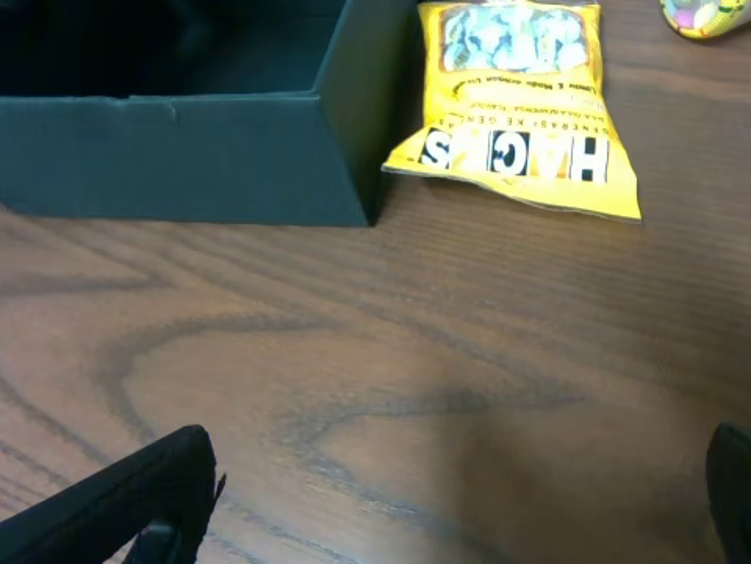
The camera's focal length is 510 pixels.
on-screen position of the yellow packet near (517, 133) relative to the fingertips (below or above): above
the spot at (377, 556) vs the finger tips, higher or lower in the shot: lower
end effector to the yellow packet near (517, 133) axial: 0.164 meters
